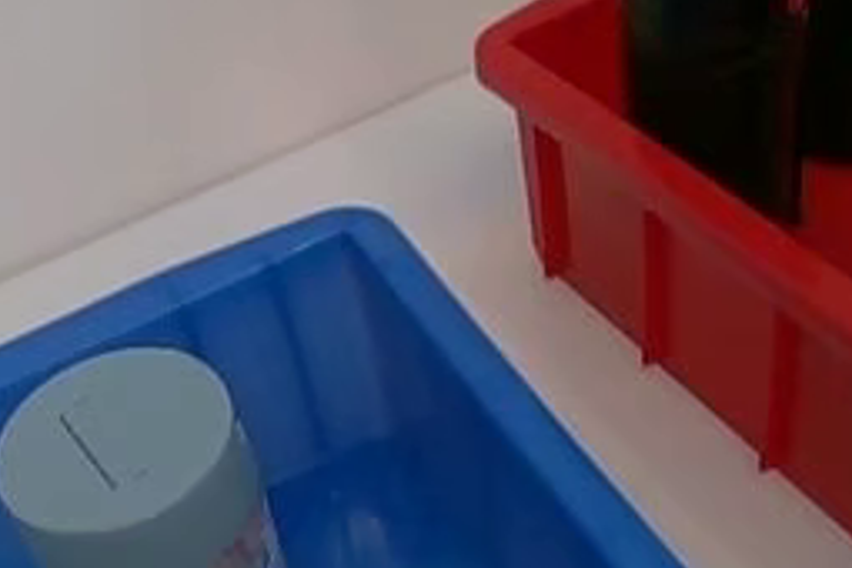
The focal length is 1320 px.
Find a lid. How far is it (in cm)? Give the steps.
Pixel: (125, 466)
Endpoints: (22, 526), (234, 420)
Size in the image = sqrt((234 - 22)^2 + (526 - 420)^2) = 237 px
True size ≈ 4.3 cm
Distance = focal length * true size / size in the image = 1320 * 4.3 / 237 = 23.9 cm
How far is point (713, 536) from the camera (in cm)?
30.5
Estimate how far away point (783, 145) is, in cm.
31.8
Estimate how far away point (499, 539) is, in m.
0.28
